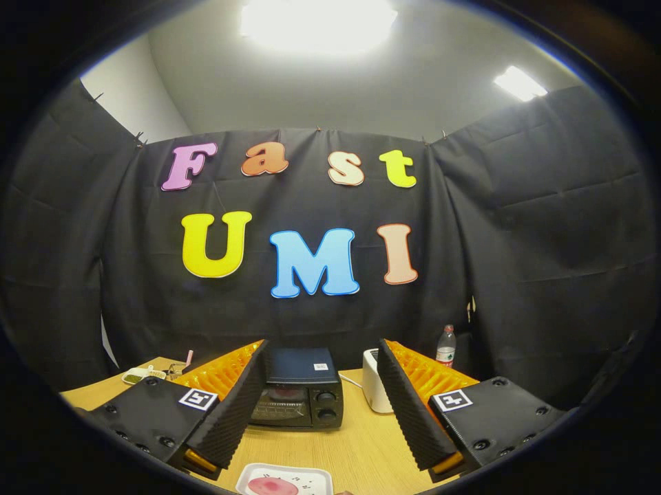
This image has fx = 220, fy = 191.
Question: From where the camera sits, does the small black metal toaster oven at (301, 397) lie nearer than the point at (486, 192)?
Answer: Yes

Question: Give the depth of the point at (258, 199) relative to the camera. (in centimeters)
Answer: It's roughly 85.3 centimeters from the lens.

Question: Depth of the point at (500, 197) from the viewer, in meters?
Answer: Looks like 0.655 meters.

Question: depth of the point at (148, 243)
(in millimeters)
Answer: I'd say 697 millimeters.

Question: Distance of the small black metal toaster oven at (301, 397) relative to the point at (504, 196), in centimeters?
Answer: 97.0 centimeters or so.

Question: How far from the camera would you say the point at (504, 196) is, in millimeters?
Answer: Approximately 639 millimeters.

